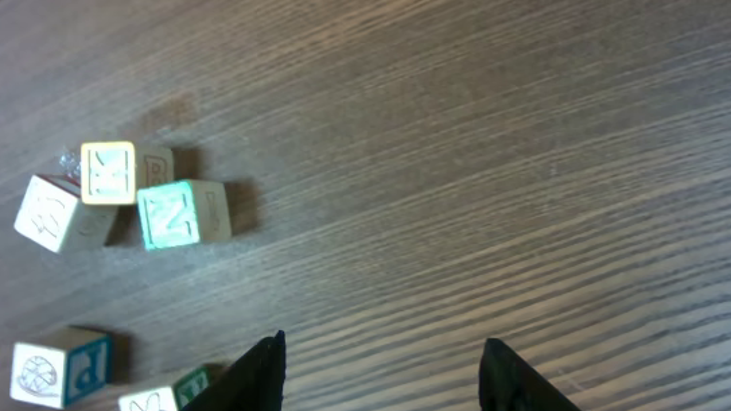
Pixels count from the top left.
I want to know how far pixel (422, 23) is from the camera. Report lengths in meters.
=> 0.210 meters
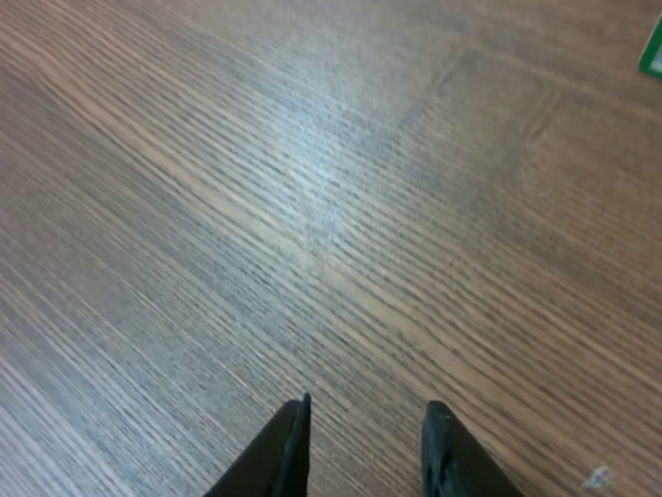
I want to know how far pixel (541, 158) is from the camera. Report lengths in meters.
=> 0.146 meters
